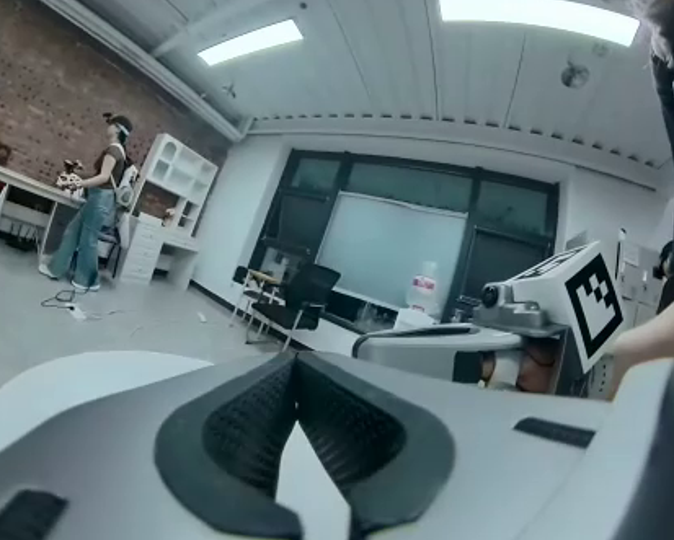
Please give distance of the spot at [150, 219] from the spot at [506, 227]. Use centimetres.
I'd say 448.2 centimetres.

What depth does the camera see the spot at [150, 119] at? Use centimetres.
The depth is 229.6 centimetres.

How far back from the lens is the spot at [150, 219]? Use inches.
The spot at [150, 219] sits about 108.3 inches away.

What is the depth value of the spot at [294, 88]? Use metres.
2.489 metres, roughly.

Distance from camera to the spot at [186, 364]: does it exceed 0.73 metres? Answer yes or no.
no

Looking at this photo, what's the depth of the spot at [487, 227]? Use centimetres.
Looks like 260.5 centimetres.

